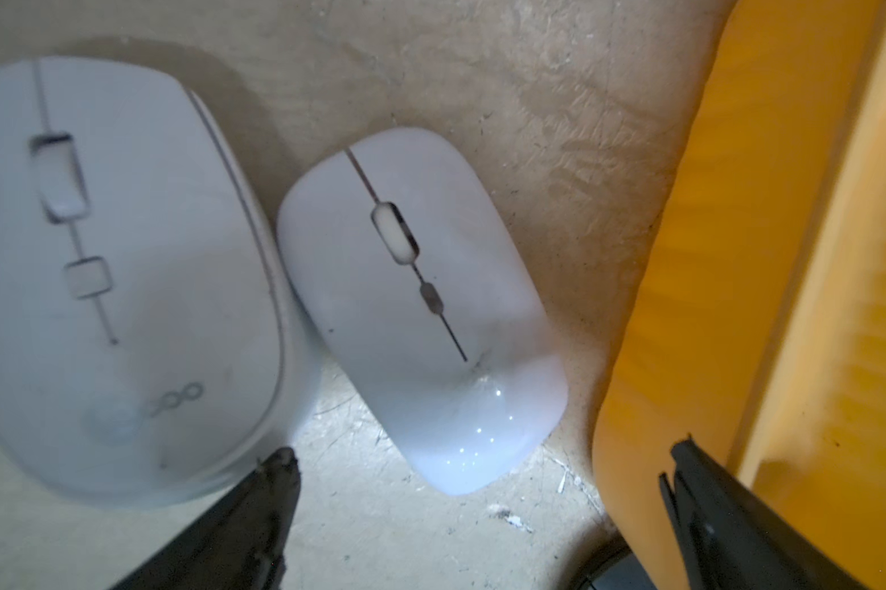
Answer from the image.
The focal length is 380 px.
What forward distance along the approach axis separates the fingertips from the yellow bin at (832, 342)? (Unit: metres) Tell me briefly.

About 0.100 m, forward only.

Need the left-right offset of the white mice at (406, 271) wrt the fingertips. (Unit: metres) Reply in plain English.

Roughly 0.022 m to the left for the white mice at (406, 271).

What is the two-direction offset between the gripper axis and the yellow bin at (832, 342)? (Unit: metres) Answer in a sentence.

The sideways and vertical offset from the gripper's axis to the yellow bin at (832, 342) is 0.182 m to the right and 0.045 m down.

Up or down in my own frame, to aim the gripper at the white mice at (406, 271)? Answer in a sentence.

For pointing at the white mice at (406, 271), the required vertical shift in gripper coordinates is up.

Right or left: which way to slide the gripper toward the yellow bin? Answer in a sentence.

I'm going with right.

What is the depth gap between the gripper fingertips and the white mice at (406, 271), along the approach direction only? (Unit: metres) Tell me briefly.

Approx. 0.021 m.

